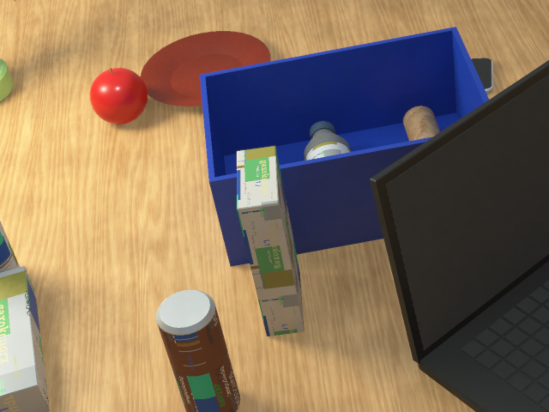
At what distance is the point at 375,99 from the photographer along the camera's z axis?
127.6 centimetres

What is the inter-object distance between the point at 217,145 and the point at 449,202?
35.2 cm

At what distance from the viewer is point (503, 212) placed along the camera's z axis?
1008mm

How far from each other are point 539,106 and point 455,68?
26.8 centimetres

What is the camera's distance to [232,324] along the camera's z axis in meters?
1.09

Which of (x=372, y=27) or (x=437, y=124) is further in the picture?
(x=372, y=27)

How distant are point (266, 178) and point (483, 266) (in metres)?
0.22

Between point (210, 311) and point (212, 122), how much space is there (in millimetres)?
337

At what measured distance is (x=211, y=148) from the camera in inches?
44.33

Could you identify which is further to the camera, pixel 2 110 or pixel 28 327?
pixel 2 110

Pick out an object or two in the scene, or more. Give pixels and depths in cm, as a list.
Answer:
- box (269,240): 99.0 cm

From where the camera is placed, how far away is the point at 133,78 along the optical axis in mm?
1365

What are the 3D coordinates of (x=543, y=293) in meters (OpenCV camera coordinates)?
(0.262, 0.086, 1.044)

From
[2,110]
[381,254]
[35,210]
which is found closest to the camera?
[381,254]

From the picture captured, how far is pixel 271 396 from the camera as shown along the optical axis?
1.02 meters

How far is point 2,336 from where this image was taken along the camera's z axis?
1.07 m

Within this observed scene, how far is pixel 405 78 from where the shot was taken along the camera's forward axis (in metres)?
1.26

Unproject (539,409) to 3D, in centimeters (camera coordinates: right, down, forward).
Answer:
(23.4, 17.9, 94.3)
